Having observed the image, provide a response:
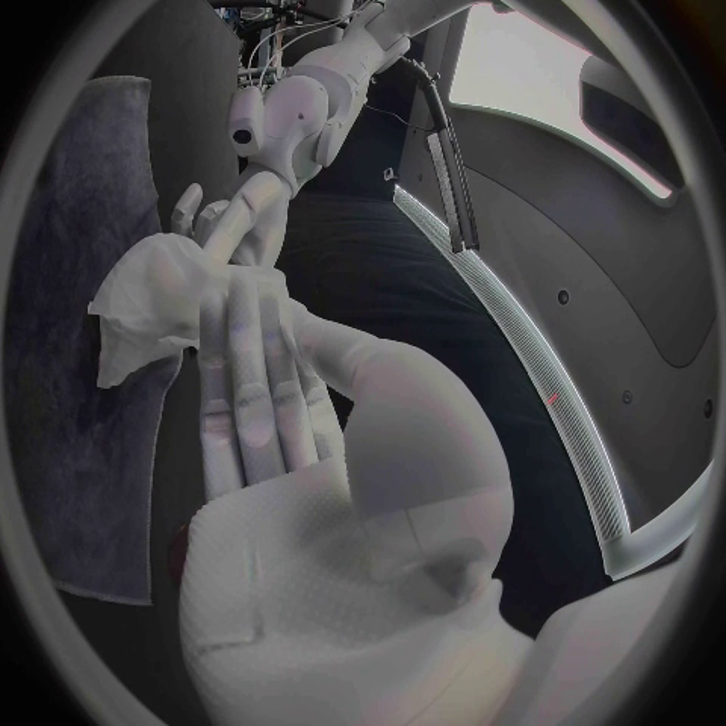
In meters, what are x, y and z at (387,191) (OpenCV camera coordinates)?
(0.402, -1.849, 2.348)

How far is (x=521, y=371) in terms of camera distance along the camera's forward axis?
1159 millimetres

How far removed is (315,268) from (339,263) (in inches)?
7.34

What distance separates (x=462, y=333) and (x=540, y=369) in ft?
1.954

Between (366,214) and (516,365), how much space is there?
1863 mm

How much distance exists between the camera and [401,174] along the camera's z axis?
2.249m

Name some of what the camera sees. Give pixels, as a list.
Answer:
- mask (162, 300)
- mat (76, 303)

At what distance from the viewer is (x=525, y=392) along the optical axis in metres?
1.071

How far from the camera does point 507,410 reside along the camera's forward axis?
39.02 inches

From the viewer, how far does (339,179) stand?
6.949 ft

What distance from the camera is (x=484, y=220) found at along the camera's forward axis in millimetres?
1307

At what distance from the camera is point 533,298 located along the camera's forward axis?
1.044m

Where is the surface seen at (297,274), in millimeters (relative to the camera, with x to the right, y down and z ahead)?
(-411, -480, 1291)

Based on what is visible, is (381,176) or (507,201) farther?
(381,176)

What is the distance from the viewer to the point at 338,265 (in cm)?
140.8

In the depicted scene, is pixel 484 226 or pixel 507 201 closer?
pixel 507 201

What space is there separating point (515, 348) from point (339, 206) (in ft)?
6.687
